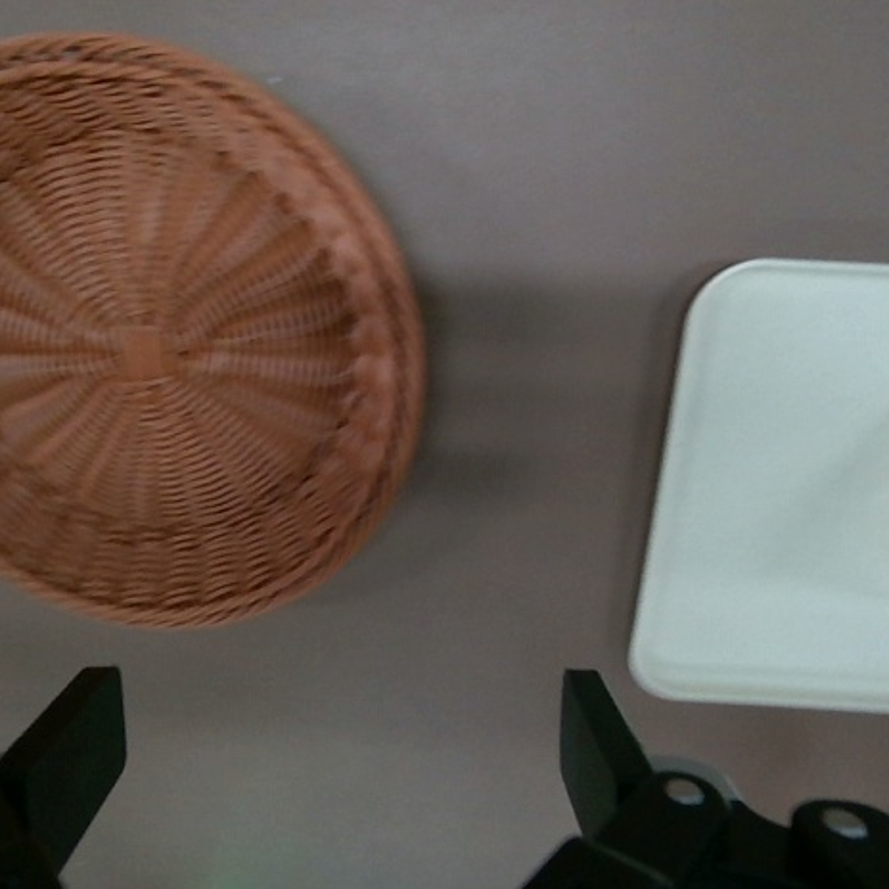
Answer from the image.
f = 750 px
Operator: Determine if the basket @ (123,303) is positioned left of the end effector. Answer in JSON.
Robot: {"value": true}
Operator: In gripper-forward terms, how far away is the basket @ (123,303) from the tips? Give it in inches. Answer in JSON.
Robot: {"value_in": 9.7}
